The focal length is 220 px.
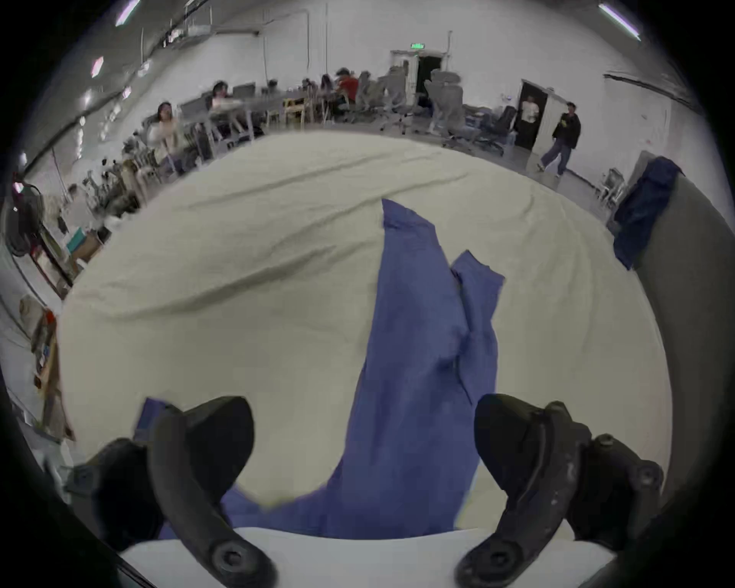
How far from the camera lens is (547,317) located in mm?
263

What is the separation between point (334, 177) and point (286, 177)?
0.137m

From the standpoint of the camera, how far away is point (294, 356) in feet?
0.736

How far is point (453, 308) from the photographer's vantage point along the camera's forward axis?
25.0 cm

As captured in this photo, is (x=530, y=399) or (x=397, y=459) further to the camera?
(x=530, y=399)

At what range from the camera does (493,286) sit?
292 millimetres

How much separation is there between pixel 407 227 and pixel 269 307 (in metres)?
0.255

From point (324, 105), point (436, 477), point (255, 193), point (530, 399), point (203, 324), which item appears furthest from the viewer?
point (324, 105)

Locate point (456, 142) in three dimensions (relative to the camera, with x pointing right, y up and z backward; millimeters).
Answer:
(1139, 1953, -2199)

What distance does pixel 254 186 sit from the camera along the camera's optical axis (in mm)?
478

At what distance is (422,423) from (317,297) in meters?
0.192

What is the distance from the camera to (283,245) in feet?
1.089

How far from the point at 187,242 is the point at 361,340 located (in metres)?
0.415

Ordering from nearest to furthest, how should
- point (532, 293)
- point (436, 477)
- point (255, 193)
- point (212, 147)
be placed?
point (436, 477) → point (532, 293) → point (255, 193) → point (212, 147)

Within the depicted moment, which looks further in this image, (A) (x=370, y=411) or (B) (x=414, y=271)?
(B) (x=414, y=271)

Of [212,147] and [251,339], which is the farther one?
[212,147]

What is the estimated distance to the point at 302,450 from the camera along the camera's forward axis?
0.165 meters

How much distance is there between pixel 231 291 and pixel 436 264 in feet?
0.977

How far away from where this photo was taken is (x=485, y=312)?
259mm

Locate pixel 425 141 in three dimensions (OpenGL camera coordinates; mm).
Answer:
(864, 2290, -2667)

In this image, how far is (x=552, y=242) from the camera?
0.390m

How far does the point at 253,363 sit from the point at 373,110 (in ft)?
16.939

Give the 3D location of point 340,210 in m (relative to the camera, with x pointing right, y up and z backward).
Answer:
(-0.053, 0.161, -0.396)
